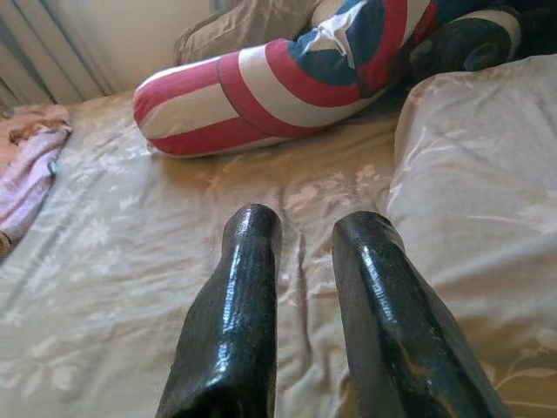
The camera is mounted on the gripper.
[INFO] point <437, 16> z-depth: 67.6 cm
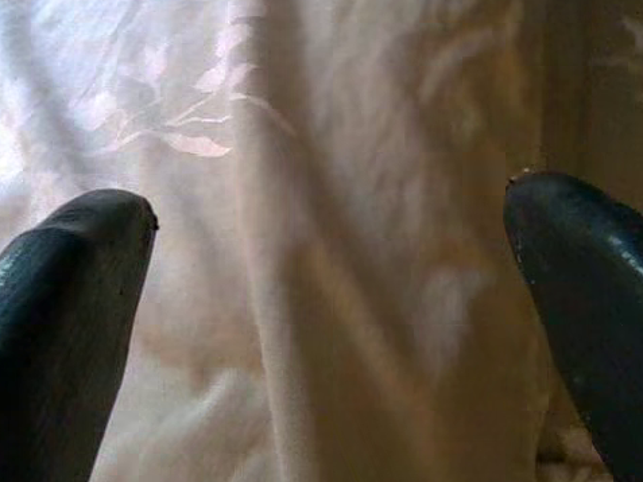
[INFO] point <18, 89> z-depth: 24.9 cm
